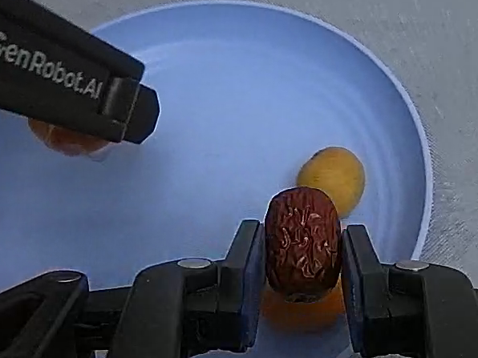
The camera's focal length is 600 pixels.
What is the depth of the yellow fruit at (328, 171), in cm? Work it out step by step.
Actual span: about 2.4 cm
Opposite edges: (310, 158), (361, 196)
Span in pixels = sqrt((361 - 310)^2 + (196 - 158)^2) = 64 px
Distance from the camera = focal length * actual span / span in pixels = 600 * 2.4 / 64 = 22.5 cm
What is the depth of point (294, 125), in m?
0.252
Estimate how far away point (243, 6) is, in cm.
28.0
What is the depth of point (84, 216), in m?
0.234
